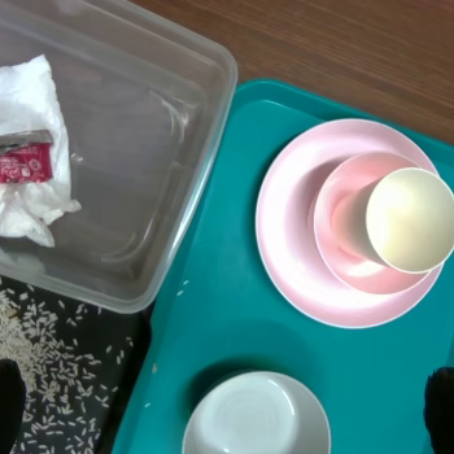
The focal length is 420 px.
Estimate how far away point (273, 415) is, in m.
0.38
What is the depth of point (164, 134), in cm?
36.8
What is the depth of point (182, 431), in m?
0.37
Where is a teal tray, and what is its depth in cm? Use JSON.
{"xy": [230, 328], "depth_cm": 37.5}
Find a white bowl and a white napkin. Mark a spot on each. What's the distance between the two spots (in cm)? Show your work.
White bowl: at (258, 423), depth ≈ 37.4 cm
White napkin: at (1, 103), depth ≈ 31.8 cm
Offset in the image plane ≈ 33.4 cm
Depth offset = 37.4 - 31.8 = 5.6 cm
Straight-line distance = sqrt(offset in the image plane^2 + depth offset^2) = sqrt(33.4^2 + 5.6^2) = 33.9 cm
